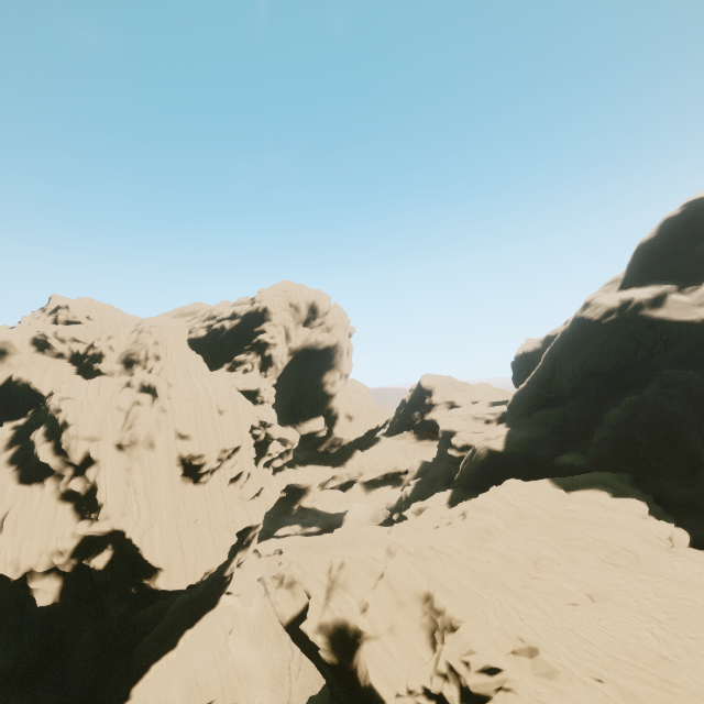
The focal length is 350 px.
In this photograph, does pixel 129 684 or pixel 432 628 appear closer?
pixel 432 628

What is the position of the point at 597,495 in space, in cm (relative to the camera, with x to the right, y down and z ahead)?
(2066, 1206, 2958)

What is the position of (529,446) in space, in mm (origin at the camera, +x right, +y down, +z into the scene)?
(21481, 11372, 42562)

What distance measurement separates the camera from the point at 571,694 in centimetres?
1620

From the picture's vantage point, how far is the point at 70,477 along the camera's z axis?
36.7m

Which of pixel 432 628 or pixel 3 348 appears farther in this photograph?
pixel 3 348

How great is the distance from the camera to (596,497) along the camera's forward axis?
1156 inches

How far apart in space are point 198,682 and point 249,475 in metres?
22.2

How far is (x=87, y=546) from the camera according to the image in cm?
3231

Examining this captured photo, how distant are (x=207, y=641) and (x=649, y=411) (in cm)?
5588

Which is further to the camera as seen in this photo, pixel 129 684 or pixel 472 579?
pixel 129 684

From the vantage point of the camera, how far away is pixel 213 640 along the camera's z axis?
142 ft

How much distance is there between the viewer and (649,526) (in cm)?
2512

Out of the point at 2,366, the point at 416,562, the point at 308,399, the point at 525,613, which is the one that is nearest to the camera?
the point at 525,613

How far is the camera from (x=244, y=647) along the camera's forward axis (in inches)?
1770

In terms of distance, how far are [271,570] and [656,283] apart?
66727mm

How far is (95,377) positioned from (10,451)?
11.8 metres

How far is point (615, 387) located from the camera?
39562 millimetres

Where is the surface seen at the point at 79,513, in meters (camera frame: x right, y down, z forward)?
(-26.56, 15.72, 34.34)

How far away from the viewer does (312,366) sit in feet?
237

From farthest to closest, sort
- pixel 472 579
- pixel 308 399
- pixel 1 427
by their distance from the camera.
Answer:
pixel 308 399 → pixel 1 427 → pixel 472 579

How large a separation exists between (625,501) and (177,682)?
47450 millimetres

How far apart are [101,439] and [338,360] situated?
152ft
